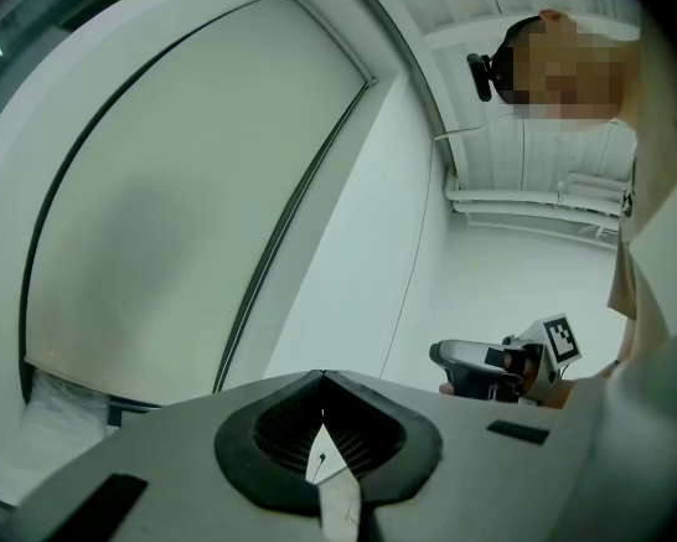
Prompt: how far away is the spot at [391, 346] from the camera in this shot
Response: 1085 mm

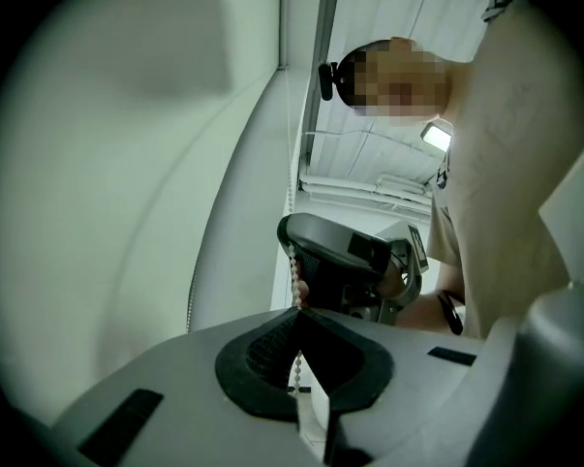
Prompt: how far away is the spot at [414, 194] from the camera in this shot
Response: 1694 mm

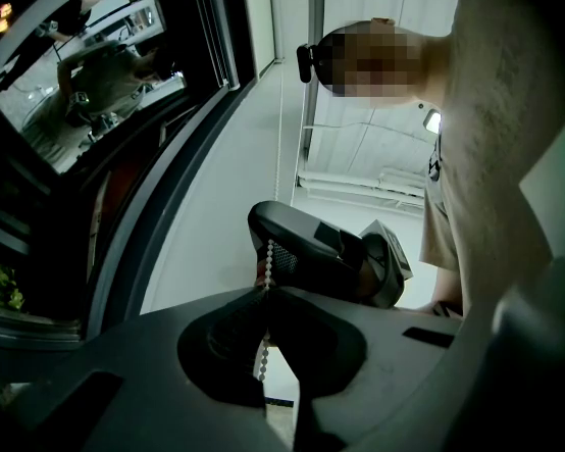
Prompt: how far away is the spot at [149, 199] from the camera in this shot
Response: 249 mm

